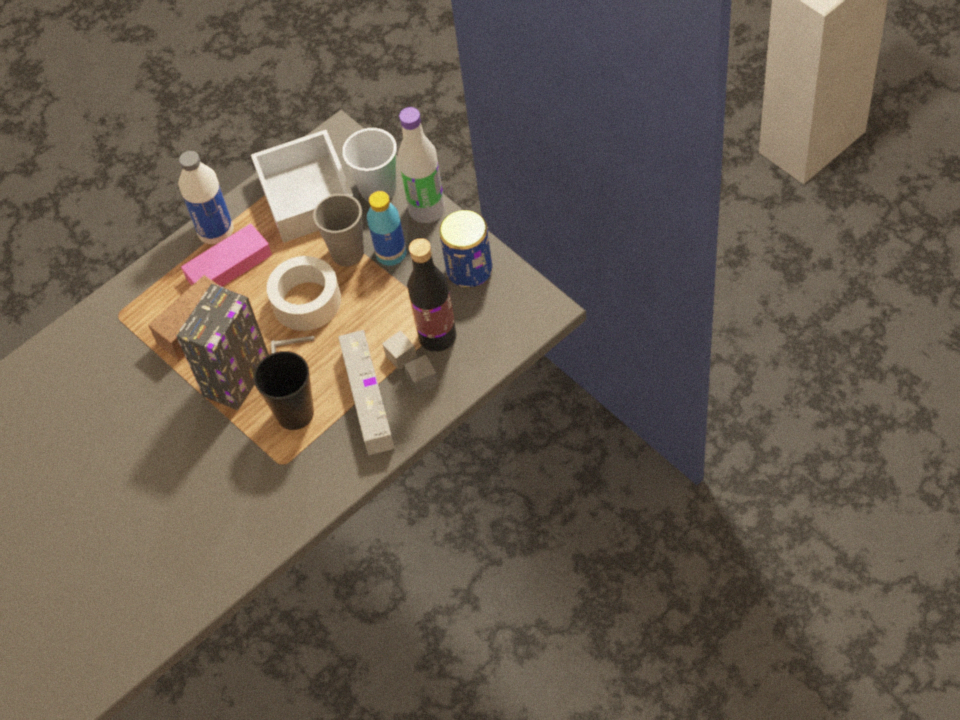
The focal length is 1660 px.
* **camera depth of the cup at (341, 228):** 2.64 metres.
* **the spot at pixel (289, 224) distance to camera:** 2.65 metres.
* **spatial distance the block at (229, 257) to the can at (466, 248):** 0.40 metres.
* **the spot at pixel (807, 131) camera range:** 3.65 metres.
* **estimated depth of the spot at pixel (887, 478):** 3.39 metres.
